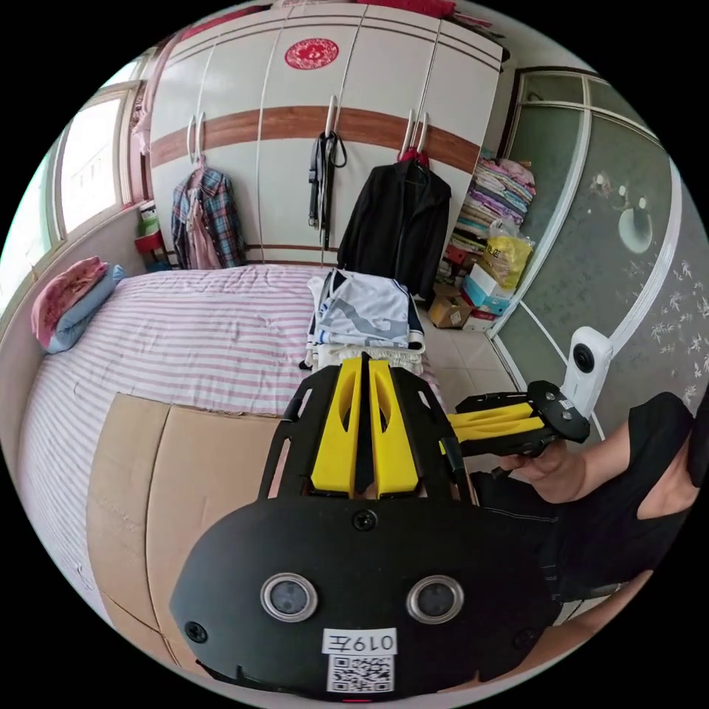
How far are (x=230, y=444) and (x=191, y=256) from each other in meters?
2.098

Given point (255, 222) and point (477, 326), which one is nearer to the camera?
point (255, 222)

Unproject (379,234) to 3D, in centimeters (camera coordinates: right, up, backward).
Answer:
(21.3, 120.7, -177.9)

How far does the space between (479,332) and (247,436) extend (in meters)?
3.084

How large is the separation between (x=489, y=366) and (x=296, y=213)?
2.767 m

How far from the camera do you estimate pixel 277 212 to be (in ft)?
5.533

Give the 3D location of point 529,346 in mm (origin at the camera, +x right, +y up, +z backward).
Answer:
(2070, 172, -1996)

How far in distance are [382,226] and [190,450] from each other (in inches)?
83.79

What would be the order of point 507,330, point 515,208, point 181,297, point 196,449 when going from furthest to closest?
point 507,330 → point 515,208 → point 181,297 → point 196,449

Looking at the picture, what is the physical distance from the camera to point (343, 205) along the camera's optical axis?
5.549ft

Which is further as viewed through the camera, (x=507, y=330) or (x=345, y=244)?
(x=507, y=330)

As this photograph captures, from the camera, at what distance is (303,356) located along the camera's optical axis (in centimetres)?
82.4

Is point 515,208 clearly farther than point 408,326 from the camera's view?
Yes

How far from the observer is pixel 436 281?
8.639 feet

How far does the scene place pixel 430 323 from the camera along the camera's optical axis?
2611mm

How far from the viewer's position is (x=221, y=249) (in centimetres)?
163.4

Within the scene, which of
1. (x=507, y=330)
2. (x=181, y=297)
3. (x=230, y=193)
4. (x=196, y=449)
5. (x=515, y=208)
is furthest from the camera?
(x=507, y=330)

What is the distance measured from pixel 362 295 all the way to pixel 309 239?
1.616m

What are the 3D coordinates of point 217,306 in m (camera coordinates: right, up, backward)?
(-0.755, 0.287, -0.946)

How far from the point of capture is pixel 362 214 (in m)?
1.633

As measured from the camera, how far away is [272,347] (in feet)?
2.771

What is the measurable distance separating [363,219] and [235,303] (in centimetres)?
140.1

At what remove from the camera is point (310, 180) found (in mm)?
1430
